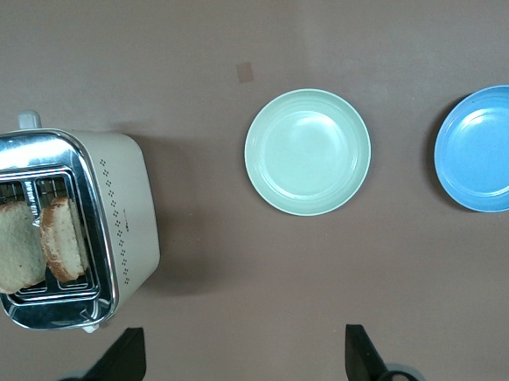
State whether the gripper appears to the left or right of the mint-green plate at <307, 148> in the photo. left
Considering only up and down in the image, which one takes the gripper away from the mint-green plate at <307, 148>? down
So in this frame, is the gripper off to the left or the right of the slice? right
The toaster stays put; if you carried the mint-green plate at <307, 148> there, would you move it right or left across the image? left
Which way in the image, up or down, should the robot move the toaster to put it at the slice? down
